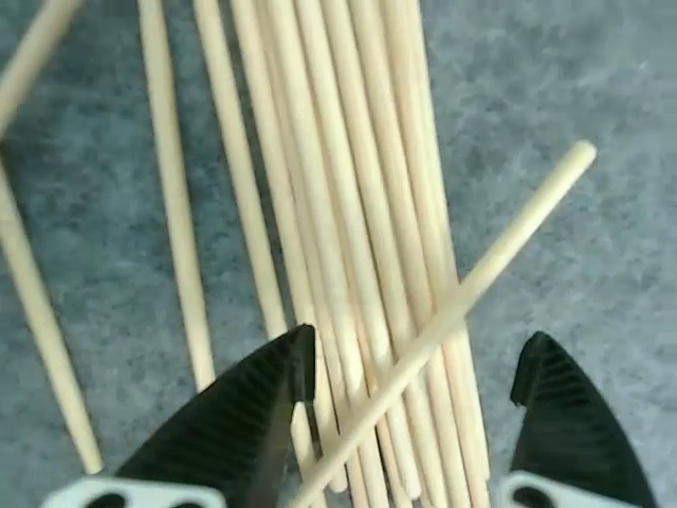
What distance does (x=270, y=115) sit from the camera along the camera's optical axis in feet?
0.45

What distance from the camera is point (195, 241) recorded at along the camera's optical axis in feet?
0.47

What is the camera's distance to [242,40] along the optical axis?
132 mm

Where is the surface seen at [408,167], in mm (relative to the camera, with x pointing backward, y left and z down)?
(-140, -17, -25)

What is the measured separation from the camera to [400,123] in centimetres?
13.7

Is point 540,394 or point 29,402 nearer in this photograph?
point 540,394

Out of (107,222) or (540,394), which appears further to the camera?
(107,222)

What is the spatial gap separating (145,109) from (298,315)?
0.08m

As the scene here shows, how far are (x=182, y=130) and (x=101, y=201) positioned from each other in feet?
0.11

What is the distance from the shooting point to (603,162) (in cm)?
14.2

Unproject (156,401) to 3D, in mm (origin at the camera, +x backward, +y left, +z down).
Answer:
(-153, 63, 47)

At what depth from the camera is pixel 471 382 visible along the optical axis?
152 millimetres

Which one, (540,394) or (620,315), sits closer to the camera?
(540,394)

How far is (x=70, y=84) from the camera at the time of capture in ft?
0.46

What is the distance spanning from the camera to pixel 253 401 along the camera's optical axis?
0.10 m

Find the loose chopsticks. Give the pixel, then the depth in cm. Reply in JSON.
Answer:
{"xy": [339, 212], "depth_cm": 14.0}

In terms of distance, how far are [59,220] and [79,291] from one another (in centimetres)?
2.2
